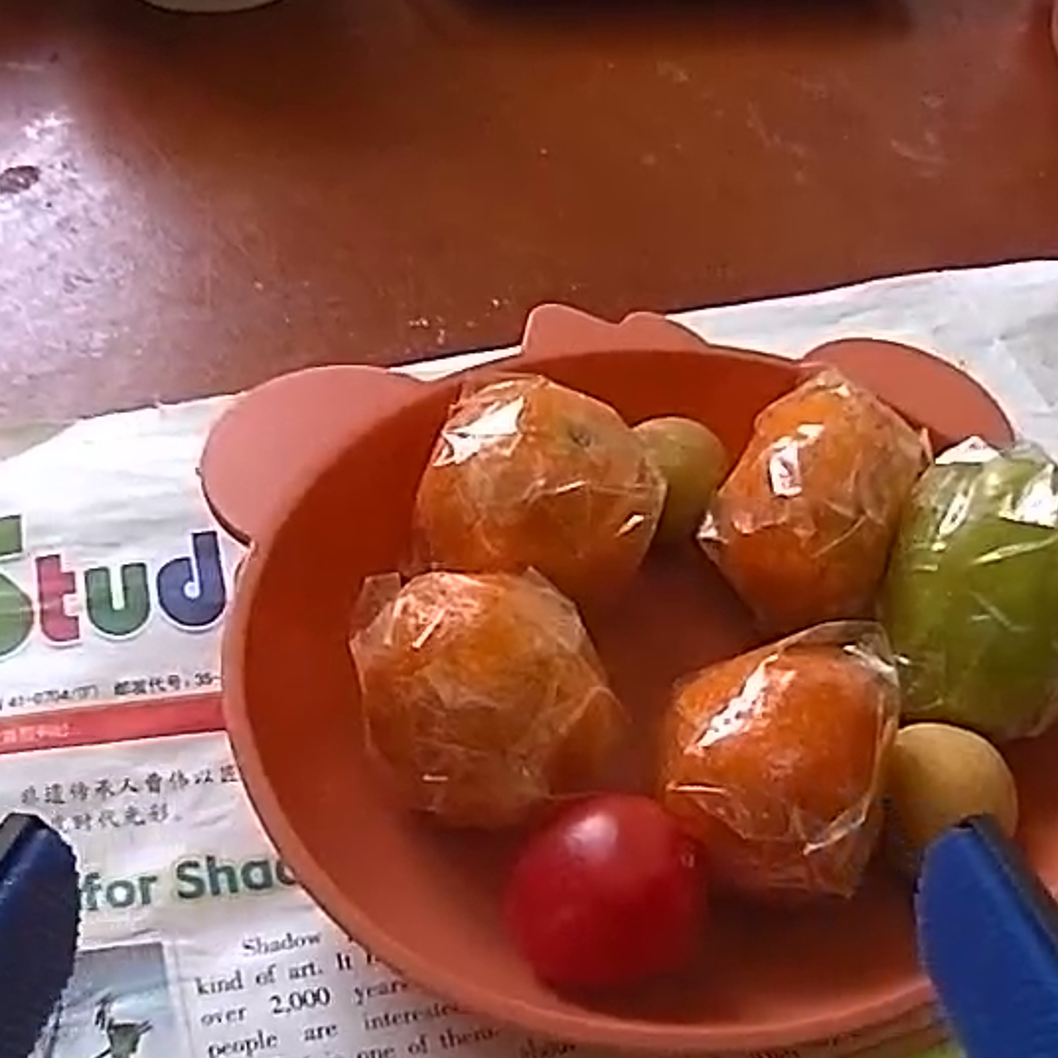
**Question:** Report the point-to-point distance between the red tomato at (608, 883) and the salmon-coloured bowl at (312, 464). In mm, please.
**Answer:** 89

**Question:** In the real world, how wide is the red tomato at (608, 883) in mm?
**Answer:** 29

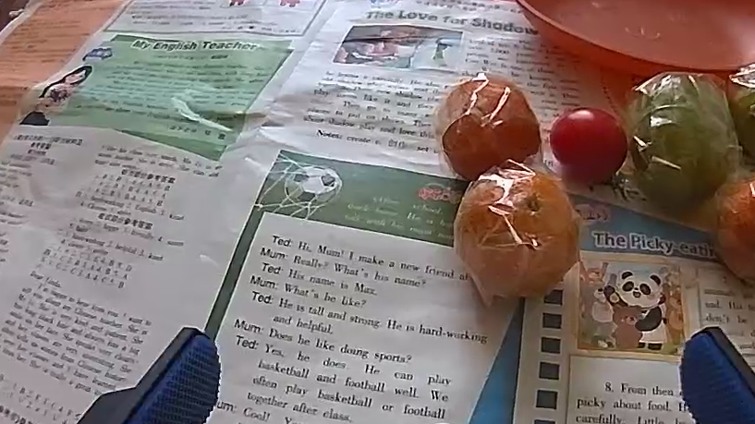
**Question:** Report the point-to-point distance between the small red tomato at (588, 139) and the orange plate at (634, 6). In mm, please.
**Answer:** 141

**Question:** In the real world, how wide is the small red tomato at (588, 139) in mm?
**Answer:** 29

